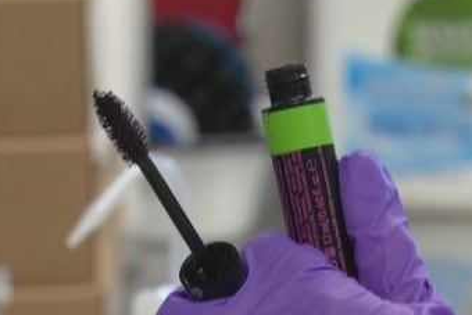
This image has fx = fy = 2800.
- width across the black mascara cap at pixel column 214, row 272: 2 cm
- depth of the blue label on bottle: 188 cm
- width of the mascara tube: 2 cm
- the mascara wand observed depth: 85 cm
